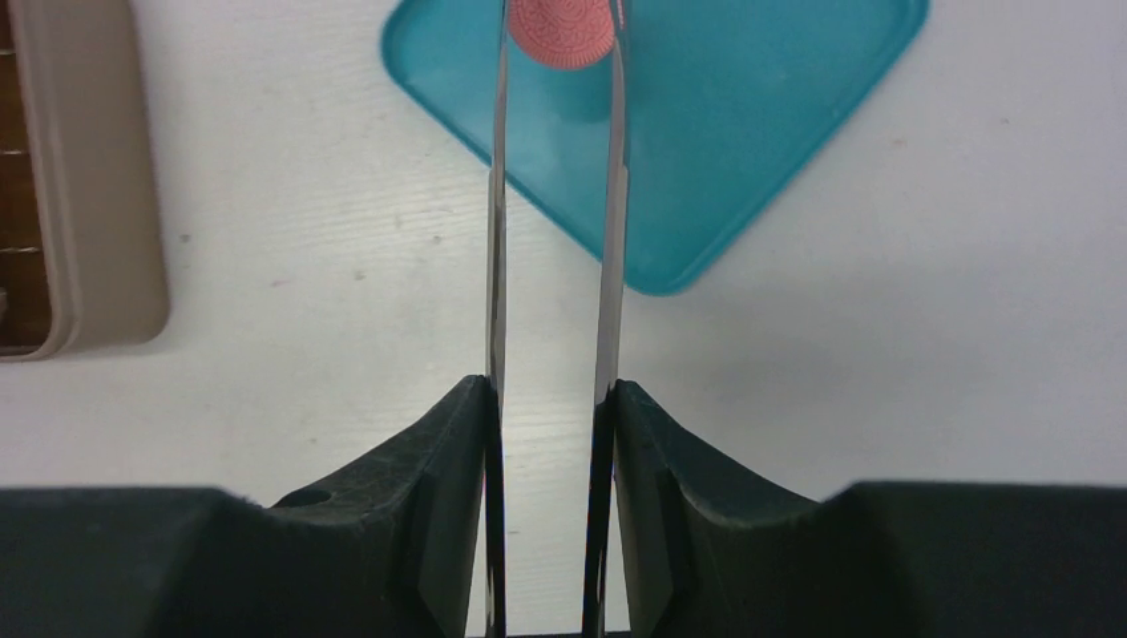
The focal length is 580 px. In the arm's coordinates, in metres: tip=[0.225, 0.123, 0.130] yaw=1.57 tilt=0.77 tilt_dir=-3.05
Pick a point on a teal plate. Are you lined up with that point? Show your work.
Teal plate: at (752, 72)
Where the gripper would land if it went straight down: (577, 328)
Gap right in the image ≈ 0.079 m
Gap up in the image ≈ 0.117 m
Image right, in the arm's axes = (cos(yaw), sin(yaw)) = (cos(1.57), sin(1.57)) = (0.001, 1.000)
Image up, in the arm's axes = (-sin(yaw), cos(yaw)) = (-1.000, 0.001)
Move = gap right * image right + gap up * image up = 0.079 * (0.001, 1.000) + 0.117 * (-1.000, 0.001) = (-0.117, 0.079) m
Target = tip + move = (0.225, 0.123) + (-0.117, 0.079) = (0.108, 0.202) m
Length of the move = sqrt((-0.117)^2 + 0.079^2) = 0.141 m
Lined up (within 0.02 m)? 0.141 >= 0.02, so no
